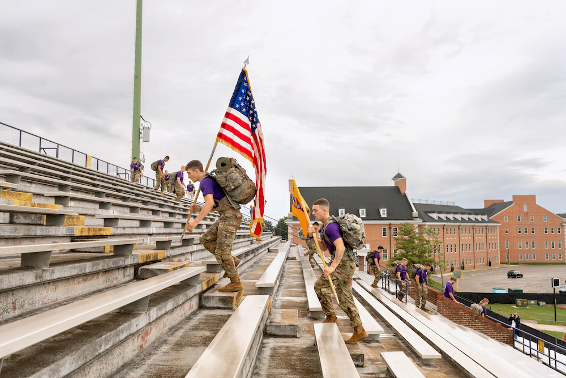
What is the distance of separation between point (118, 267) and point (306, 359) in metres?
2.33

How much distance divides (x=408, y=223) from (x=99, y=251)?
47.1m

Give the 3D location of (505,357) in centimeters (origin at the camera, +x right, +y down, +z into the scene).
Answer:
(487, 370, 711)

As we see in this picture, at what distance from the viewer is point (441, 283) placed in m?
47.0

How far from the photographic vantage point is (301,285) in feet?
25.5

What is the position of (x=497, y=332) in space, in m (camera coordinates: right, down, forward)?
(8.68, 5.79, 13.10)

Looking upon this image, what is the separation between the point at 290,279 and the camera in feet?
28.0

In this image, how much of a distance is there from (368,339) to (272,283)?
161 cm

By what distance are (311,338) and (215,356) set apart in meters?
1.85

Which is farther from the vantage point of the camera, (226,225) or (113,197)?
(113,197)

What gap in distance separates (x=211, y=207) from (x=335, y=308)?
3.24 meters

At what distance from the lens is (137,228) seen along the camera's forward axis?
6.79 m

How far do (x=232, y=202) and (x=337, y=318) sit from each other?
8.40 feet

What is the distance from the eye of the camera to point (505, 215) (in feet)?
252

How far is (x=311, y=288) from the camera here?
262 inches

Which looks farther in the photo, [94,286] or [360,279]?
[360,279]

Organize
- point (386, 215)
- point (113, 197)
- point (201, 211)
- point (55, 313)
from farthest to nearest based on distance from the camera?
1. point (386, 215)
2. point (113, 197)
3. point (201, 211)
4. point (55, 313)

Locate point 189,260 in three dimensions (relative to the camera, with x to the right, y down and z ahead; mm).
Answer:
(-1955, 1509, 6805)

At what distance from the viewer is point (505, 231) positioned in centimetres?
7669

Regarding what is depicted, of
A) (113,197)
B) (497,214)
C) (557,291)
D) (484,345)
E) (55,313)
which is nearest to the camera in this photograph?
(55,313)

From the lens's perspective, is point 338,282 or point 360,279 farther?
point 360,279

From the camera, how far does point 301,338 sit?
4.06m

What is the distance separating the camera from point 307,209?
21.1 feet
